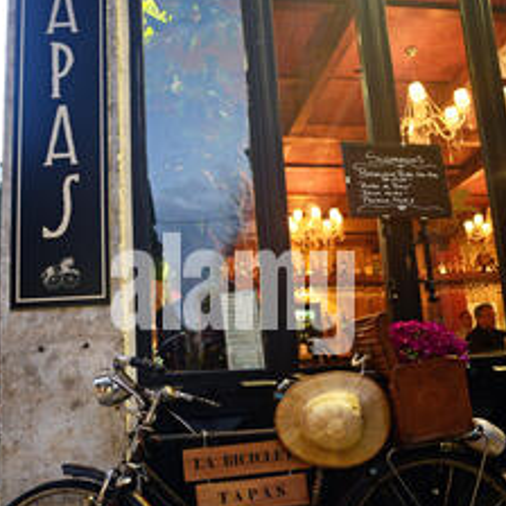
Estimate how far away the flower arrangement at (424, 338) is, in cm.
278.3
